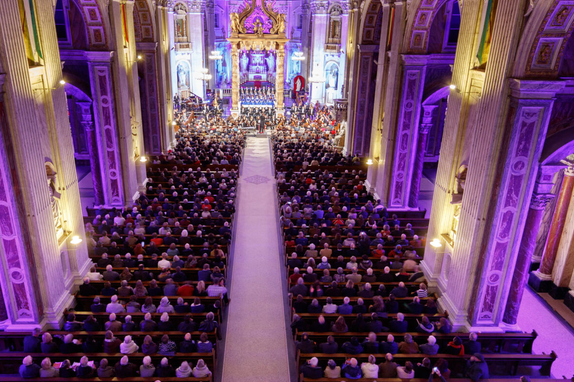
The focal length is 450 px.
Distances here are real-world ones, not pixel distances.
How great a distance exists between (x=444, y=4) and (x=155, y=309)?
1132 centimetres

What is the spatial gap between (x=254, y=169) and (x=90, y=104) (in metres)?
9.04

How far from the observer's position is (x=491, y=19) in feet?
28.8

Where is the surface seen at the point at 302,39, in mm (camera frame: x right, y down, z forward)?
(993, -12174, 34883)

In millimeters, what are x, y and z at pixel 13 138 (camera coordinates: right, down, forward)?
(-5218, -1008, 8057)

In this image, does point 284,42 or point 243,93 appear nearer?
point 284,42

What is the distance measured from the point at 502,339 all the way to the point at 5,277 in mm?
10327

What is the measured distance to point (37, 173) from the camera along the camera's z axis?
8.80m

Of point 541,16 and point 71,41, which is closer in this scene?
point 541,16

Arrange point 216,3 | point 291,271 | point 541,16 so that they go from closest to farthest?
point 541,16, point 291,271, point 216,3

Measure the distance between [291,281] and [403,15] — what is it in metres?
8.55

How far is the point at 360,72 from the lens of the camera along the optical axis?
1833 centimetres

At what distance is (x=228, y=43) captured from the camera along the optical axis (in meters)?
35.1

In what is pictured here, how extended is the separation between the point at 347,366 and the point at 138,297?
485 cm

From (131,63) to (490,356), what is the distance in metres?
13.2

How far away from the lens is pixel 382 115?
16.0 m

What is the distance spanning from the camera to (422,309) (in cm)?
1069

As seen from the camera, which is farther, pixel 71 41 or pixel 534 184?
pixel 71 41

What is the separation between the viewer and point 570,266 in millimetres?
12911

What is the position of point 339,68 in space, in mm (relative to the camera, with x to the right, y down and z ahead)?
(3580, -8989, 32252)

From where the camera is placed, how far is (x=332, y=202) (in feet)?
52.1

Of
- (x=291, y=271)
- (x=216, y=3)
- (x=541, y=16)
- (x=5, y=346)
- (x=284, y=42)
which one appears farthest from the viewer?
(x=216, y=3)

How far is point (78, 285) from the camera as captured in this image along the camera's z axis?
11.1 metres
